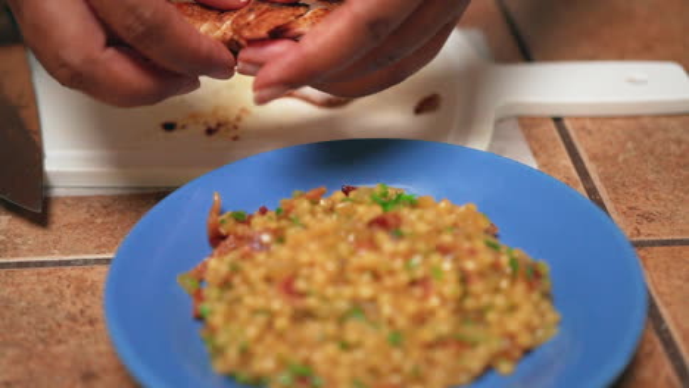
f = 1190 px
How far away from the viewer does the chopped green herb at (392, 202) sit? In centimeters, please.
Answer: Estimated at 56.2 centimeters.
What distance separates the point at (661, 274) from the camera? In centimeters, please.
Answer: About 58.7 centimeters from the camera.
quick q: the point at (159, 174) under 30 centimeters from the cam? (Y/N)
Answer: N.
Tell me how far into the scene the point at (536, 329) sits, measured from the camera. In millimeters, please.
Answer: Close to 512 millimeters.
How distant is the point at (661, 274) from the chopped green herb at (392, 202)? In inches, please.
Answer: About 5.5 inches, straight-line.
